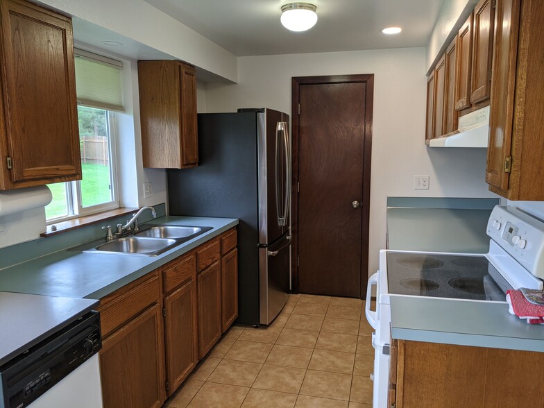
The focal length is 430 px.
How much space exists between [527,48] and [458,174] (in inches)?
101

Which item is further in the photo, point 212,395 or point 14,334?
point 212,395

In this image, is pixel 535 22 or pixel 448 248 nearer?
pixel 535 22

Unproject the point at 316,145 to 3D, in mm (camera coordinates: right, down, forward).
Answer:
(416, -545, 4008)

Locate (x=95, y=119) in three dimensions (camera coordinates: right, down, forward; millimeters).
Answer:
(-1158, -557, 2828)

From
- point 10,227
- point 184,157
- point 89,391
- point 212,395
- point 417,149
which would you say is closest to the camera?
point 89,391

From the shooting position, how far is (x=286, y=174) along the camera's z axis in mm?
3654

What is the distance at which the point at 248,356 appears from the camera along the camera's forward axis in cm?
301

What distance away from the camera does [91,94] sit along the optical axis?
2.65 m

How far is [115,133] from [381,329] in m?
2.26

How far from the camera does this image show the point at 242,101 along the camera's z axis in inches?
163

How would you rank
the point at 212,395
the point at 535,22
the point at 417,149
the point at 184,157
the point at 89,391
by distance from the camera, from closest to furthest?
the point at 535,22 → the point at 89,391 → the point at 212,395 → the point at 184,157 → the point at 417,149

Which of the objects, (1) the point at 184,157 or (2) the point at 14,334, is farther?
(1) the point at 184,157

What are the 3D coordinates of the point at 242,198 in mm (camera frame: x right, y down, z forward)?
(-229, -40, 3346)

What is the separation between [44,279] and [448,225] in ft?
8.08

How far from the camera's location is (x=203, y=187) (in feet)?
11.2

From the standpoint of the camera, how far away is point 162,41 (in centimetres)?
267

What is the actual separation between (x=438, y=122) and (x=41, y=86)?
7.74 ft

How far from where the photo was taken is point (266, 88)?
4070 millimetres

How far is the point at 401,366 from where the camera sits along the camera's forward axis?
4.46 feet

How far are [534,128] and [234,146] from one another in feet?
7.55

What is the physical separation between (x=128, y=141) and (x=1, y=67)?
4.61ft

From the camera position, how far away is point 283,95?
4043 millimetres
